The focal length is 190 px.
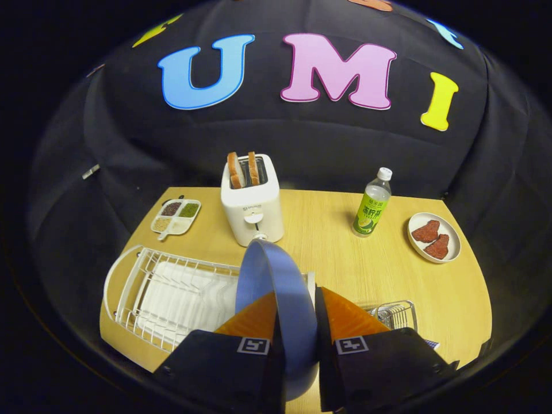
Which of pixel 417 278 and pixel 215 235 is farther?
pixel 215 235

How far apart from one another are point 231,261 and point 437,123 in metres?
0.879

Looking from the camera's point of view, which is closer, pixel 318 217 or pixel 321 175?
pixel 318 217

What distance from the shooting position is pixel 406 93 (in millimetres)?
390

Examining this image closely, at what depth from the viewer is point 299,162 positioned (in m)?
0.624

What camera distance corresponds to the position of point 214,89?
43.7 centimetres

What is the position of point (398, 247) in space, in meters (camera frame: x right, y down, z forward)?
(0.328, 0.125, 0.420)

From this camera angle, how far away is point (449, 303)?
0.250 m

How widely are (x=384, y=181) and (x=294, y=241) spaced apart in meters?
0.275

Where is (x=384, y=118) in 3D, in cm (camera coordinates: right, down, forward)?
(34.1, -34.4, 47.7)

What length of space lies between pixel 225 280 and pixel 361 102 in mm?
671

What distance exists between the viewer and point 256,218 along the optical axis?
1.212 feet

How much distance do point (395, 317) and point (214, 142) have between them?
2.472 feet

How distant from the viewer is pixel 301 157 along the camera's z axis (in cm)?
61.0

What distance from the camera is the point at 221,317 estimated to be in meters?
0.314

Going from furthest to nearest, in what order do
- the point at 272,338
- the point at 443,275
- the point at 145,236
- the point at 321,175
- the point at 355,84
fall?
the point at 321,175
the point at 145,236
the point at 355,84
the point at 443,275
the point at 272,338

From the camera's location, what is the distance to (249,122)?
523mm

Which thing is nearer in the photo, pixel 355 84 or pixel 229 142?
pixel 355 84

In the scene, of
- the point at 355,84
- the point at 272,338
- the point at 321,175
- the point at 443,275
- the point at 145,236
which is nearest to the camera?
the point at 272,338

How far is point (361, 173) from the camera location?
64.5cm

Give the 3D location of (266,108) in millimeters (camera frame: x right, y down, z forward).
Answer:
(-39, -334, 491)

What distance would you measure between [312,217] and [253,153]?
0.261 metres

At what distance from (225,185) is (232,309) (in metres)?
0.302
